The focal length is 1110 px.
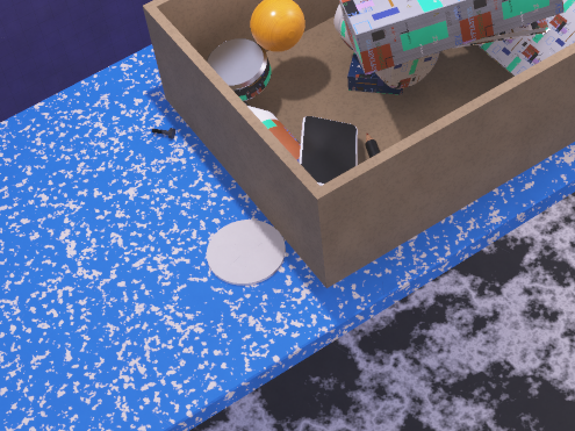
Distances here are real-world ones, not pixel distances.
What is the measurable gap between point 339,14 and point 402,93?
0.446 ft

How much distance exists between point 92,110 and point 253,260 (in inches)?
14.29

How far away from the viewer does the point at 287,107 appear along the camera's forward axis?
1.515 m

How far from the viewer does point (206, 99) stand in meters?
1.376

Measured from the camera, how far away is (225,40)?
60.01 inches

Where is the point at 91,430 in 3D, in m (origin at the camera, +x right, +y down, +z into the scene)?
(-0.221, 0.243, 1.236)

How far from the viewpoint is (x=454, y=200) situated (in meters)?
1.362

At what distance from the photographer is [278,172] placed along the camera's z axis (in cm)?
126.8

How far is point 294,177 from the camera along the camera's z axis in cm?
122.6

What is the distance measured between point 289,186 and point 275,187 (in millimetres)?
51

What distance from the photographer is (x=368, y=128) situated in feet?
4.848

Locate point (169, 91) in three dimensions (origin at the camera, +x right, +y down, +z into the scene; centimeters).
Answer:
(-16.2, -17.0, 151.4)

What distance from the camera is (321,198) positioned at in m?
1.198

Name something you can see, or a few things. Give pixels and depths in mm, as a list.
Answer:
- phone (328, 148): 1394 mm
- can (242, 66): 1451 mm
- coaster (245, 252): 1367 mm
- box (452, 4): 1331 mm
